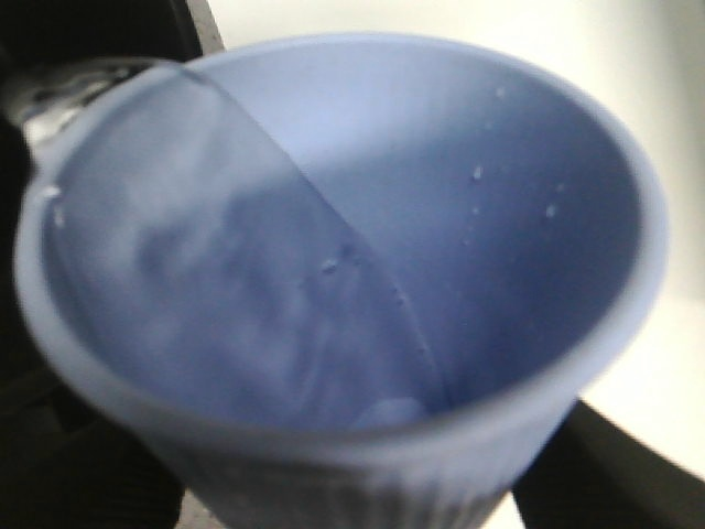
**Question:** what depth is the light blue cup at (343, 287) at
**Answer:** Roughly 130 millimeters

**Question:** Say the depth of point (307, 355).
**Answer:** Roughly 141 millimeters

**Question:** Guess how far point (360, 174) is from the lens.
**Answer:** Roughly 115 millimeters

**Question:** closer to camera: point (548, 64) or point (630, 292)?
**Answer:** Point (630, 292)

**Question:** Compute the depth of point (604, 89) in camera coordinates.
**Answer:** Roughly 308 millimeters

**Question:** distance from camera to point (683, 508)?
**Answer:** Roughly 61 millimeters

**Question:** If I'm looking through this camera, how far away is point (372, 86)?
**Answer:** Roughly 107 millimeters

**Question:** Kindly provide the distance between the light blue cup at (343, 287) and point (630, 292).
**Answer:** Roughly 78 millimeters

